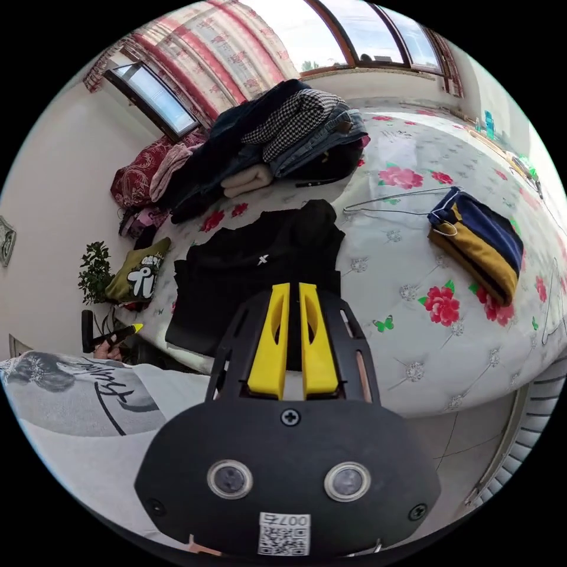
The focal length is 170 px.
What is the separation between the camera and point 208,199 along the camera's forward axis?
0.712m

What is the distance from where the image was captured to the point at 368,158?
1.461 ft

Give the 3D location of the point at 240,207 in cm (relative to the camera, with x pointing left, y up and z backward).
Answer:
(17.6, 33.1, -60.3)

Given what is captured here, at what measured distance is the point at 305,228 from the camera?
0.376 m

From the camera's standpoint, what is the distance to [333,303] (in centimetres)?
9.5

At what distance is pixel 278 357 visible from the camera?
7.0 centimetres

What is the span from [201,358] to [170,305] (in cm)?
29.4

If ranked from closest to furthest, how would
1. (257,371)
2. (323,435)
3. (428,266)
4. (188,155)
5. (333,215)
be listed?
(323,435)
(257,371)
(428,266)
(333,215)
(188,155)

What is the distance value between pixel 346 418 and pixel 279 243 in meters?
0.408

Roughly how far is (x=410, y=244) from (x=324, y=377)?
363 mm

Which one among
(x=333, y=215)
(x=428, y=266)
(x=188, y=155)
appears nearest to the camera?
(x=428, y=266)

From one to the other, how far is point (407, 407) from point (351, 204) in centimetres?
46.7

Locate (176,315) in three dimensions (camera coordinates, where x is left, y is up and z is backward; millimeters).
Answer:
(356, -84, -475)

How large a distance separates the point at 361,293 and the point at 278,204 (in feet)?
1.295

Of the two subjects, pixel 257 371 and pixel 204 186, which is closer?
pixel 257 371

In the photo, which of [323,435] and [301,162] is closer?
[323,435]

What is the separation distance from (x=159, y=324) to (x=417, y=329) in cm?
77.8

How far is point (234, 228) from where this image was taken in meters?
0.553

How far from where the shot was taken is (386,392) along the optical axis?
0.209m

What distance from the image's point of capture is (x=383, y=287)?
281 mm

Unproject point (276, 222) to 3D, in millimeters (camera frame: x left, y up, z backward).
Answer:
(23, 192, -450)

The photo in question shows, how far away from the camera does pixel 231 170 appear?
51.5 centimetres

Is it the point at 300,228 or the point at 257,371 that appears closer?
the point at 257,371
